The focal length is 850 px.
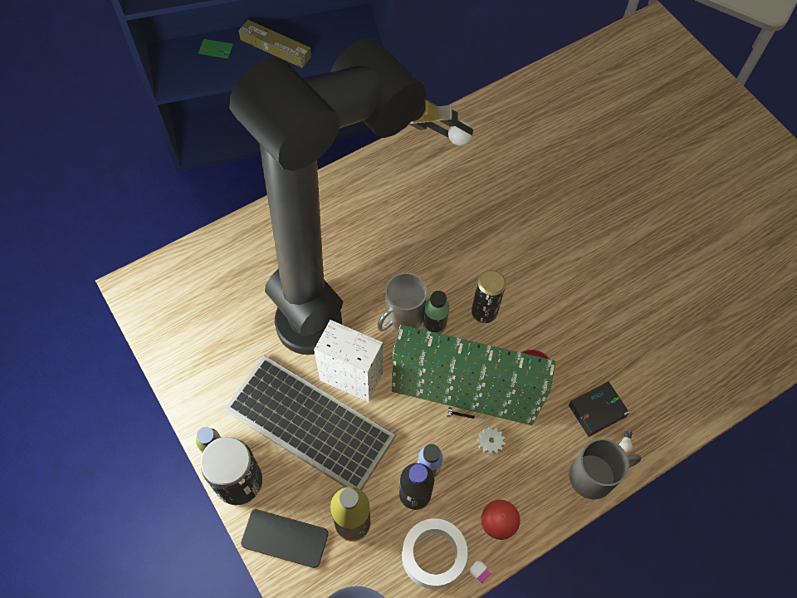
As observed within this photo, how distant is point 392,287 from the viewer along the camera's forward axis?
1643 mm

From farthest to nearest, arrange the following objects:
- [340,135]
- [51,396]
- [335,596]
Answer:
[340,135] > [51,396] > [335,596]

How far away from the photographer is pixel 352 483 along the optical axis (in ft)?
5.009

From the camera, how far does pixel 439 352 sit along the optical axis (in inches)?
57.08

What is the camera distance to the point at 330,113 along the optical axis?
1.078 meters

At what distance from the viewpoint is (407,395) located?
161.9 cm

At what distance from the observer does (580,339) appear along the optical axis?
5.501 feet

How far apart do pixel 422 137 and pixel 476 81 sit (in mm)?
977

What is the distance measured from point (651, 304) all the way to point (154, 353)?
992mm

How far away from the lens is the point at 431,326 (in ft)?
5.390

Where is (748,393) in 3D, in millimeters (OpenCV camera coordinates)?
(675, 182, 1633)

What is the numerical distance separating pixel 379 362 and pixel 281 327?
0.720 ft

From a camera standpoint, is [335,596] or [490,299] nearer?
[335,596]

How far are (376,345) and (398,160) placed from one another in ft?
1.740

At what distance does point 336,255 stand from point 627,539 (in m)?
1.065

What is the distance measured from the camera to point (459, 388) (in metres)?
1.516

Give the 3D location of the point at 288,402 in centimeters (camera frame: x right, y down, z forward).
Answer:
(-20.7, 19.4, 159.1)

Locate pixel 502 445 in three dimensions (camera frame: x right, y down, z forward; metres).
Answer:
(0.193, 0.272, 1.571)

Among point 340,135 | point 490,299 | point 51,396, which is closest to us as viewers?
point 490,299

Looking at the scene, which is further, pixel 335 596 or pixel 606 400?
pixel 606 400

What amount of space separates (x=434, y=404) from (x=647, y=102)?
2.892ft

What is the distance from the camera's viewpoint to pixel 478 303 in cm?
162.3
